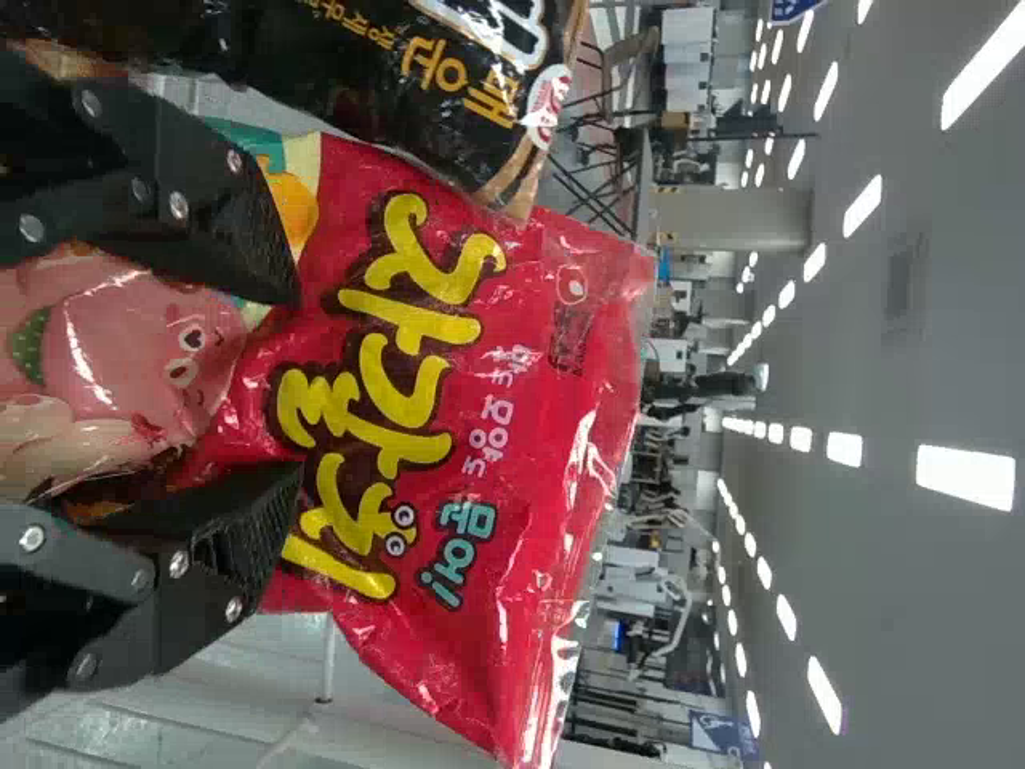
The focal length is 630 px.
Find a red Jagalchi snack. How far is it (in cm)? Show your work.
Pixel: (450, 385)
Opposite edges: (232, 381), (600, 513)
Size in the image = √((600 - 232)² + (513 - 381)²) = 391 px
Actual size ≈ 11.7 cm
Distance = focal length · actual size / size in the image = 630 · 11.7 / 391 = 18.9 cm
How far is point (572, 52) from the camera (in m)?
0.204
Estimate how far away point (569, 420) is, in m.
0.188
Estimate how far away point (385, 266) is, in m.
0.188
